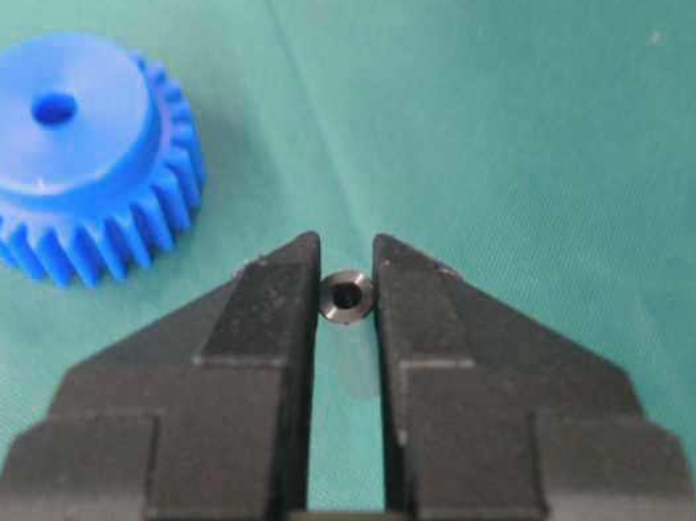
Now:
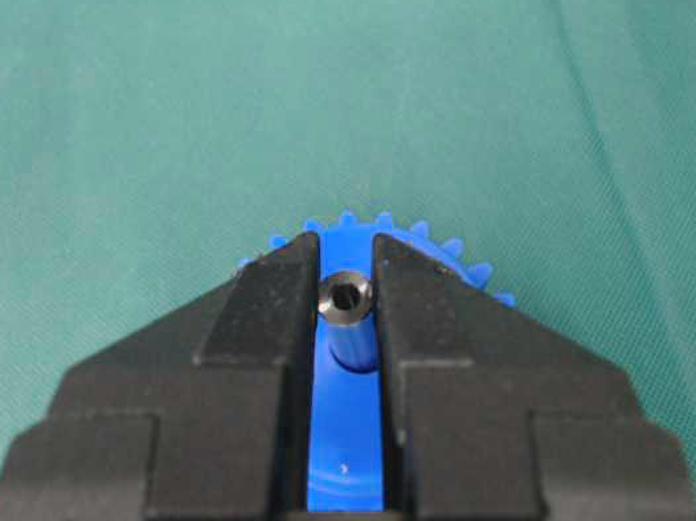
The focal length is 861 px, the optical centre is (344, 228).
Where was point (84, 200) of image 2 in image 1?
out of view
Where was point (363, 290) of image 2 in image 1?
moved
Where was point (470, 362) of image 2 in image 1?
on the gripper
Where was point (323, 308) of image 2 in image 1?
moved
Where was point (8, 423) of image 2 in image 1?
out of view
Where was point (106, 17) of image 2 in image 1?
out of view
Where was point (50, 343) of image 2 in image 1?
out of view
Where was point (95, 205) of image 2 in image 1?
out of view
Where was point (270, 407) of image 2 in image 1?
on the gripper
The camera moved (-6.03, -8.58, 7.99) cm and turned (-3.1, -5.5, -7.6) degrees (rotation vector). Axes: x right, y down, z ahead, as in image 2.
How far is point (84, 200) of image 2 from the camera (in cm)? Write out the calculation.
Same point in image 1: out of view, so can't triangulate
Depth by eye ~ 25.4 cm
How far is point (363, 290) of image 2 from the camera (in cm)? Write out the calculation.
Same point in image 1: it moved, so can't triangulate
Depth by eye ~ 15.0 cm
